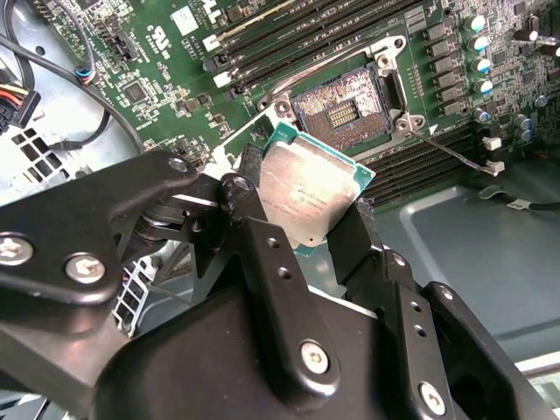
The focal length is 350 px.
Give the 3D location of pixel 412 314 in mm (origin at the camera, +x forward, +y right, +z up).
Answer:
(92, 36, -29)

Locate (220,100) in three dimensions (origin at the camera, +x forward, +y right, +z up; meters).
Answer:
(0.234, -0.039, 0.073)

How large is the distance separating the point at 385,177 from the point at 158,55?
0.180 m

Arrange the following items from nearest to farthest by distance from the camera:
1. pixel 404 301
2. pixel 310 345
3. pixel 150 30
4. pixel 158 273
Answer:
1. pixel 310 345
2. pixel 404 301
3. pixel 150 30
4. pixel 158 273

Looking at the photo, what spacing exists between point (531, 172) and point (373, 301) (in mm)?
215

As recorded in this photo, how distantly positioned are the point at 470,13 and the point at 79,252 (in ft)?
0.810

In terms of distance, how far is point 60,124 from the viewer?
248mm

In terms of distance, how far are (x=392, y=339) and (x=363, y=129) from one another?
0.603 feet

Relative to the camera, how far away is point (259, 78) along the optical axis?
0.736 ft

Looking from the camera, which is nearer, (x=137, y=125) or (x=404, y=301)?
(x=404, y=301)

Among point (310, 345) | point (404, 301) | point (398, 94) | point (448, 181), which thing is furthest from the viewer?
point (448, 181)

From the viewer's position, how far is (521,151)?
0.257 m

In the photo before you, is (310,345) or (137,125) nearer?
(310,345)

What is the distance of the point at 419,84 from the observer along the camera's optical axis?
0.230 metres

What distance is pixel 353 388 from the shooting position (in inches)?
2.75

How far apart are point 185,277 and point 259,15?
235 mm

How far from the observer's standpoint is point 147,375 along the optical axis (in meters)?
0.055

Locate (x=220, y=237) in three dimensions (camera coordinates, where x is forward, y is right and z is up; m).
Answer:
(0.116, -0.019, -0.010)

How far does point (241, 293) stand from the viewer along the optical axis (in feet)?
0.261

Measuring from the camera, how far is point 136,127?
0.795ft

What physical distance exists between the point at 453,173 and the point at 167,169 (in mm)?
235

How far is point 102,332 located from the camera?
6.3 centimetres
